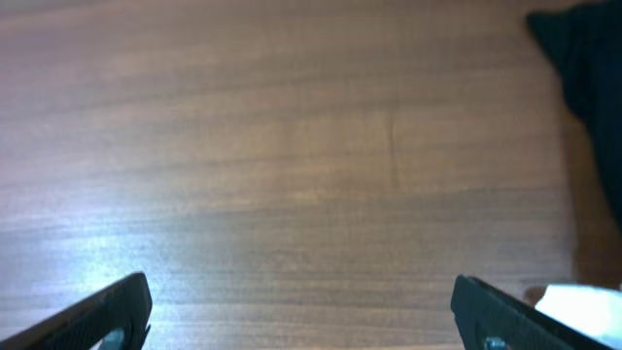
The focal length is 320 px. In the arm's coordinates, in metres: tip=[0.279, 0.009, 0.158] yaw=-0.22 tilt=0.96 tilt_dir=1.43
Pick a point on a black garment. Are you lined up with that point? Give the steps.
Black garment: at (577, 33)
Where the gripper would land if lowered straight down: (331, 330)
Error right in the image: about 0.272 m
Error up in the image: about 0.283 m
Image right, in the arm's axes = (cos(yaw), sin(yaw)) = (cos(-0.22), sin(-0.22)) = (0.976, -0.218)
Image up, in the arm's axes = (-sin(yaw), cos(yaw)) = (0.218, 0.976)
Move = error right * image right + error up * image up = 0.272 * (0.976, -0.218) + 0.283 * (0.218, 0.976) = (0.327, 0.217) m
New position = tip + move = (0.279, 0.009) + (0.327, 0.217) = (0.606, 0.226) m
Length of the move = sqrt(0.327^2 + 0.217^2) = 0.392 m
Lined up (within 0.02 m)? 0.392 >= 0.02, so no
